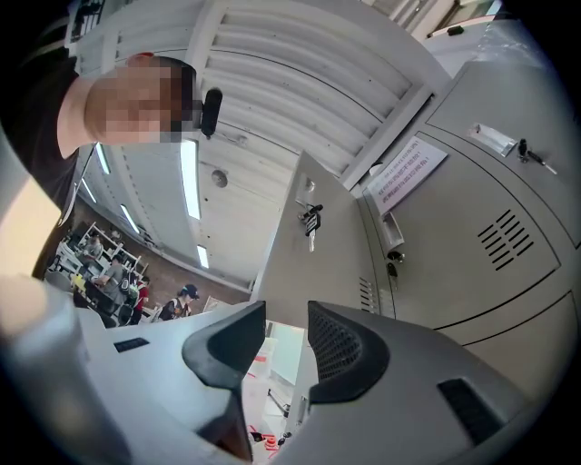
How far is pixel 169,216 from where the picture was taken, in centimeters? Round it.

250

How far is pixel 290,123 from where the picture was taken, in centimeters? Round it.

110

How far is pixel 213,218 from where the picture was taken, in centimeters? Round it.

231

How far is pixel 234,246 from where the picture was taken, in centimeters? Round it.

287

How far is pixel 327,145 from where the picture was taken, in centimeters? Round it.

120

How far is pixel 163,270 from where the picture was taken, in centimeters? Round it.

355

